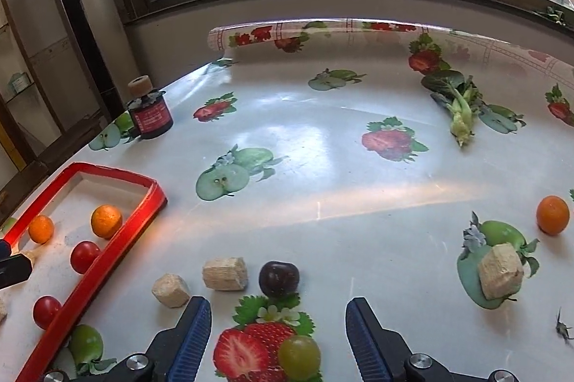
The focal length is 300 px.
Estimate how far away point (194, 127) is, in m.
0.407
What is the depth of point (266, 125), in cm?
37.2
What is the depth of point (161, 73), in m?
1.809
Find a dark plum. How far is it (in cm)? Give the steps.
Pixel: (279, 279)
Opposite edges: (259, 279), (299, 279)
Apparent span = 299 - 259 = 40 px
Actual span ≈ 2.7 cm
Distance from the camera = focal length · actual span / apparent span = 300 · 2.7 / 40 = 20.2 cm
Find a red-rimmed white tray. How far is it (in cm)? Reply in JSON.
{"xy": [122, 241], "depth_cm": 25.2}
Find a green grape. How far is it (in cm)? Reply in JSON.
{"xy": [299, 357], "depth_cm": 16.2}
